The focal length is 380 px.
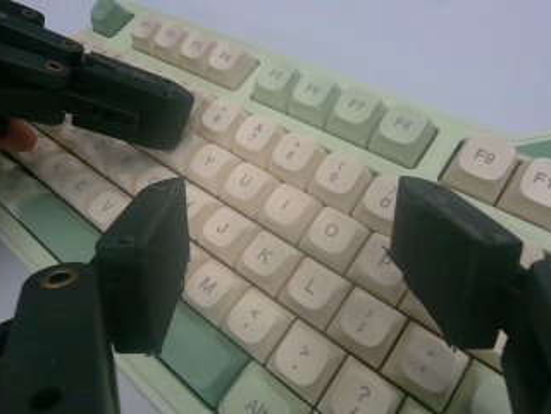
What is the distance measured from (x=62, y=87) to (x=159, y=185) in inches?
2.38

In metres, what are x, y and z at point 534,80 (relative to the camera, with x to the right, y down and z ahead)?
(0.124, -0.061, 0.181)

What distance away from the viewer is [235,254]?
0.128 m

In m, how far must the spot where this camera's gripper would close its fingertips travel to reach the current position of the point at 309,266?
0.016

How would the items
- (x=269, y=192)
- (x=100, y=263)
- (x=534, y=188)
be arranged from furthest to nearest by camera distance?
(x=269, y=192) → (x=534, y=188) → (x=100, y=263)

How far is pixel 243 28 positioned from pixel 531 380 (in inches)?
9.33

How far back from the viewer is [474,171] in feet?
0.393

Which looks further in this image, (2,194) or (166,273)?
(2,194)

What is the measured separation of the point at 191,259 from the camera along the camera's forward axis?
0.131 metres

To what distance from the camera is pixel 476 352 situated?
10.2 cm

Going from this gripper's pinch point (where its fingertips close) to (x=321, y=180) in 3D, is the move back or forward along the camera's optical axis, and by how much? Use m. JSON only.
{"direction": "forward", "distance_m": 0.019}

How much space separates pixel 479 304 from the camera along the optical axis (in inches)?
2.78

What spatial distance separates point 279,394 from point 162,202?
64 mm

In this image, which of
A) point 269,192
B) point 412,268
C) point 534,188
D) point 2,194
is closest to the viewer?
point 412,268

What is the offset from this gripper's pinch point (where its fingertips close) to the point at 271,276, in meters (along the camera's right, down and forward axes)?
(-0.007, 0.016, 0.009)

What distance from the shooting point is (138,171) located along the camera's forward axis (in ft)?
0.497

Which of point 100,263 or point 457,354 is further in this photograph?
point 457,354

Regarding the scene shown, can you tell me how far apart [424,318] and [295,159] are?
0.220 ft

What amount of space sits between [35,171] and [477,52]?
0.225m

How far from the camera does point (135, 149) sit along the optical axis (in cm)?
16.0

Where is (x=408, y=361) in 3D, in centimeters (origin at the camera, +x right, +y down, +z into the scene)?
(3.6, 4.2, 10.2)

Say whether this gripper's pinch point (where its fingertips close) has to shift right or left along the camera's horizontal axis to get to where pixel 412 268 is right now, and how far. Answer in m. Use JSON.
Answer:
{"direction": "right", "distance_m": 0.027}

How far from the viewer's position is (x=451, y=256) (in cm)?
7.4

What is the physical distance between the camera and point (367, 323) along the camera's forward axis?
0.109 metres

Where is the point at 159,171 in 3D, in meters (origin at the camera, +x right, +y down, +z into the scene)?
(-0.047, -0.014, 0.150)

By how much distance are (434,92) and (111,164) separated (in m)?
0.157

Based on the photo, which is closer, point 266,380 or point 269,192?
point 266,380
